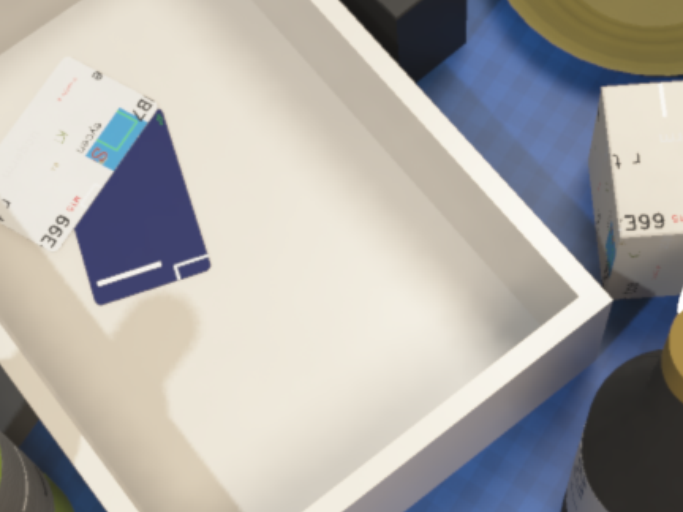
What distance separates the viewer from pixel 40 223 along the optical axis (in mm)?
690

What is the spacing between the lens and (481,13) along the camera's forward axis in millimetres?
720

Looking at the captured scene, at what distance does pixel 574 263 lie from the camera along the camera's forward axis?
58.9 centimetres

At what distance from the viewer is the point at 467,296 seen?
66.4cm

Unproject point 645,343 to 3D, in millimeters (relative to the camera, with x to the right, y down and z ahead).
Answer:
(131, 38, 653)

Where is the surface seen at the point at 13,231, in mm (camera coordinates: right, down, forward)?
(-148, -11, 691)

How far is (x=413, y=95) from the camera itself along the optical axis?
2.039 feet

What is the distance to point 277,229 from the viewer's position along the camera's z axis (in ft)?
2.238

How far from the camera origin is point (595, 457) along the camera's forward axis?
19.43 inches

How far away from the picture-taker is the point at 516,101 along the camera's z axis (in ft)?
2.300

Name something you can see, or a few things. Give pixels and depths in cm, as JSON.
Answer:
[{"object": "card", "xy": [60, 154], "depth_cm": 70.2}, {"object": "bottle", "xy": [672, 448], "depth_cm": 45.7}]
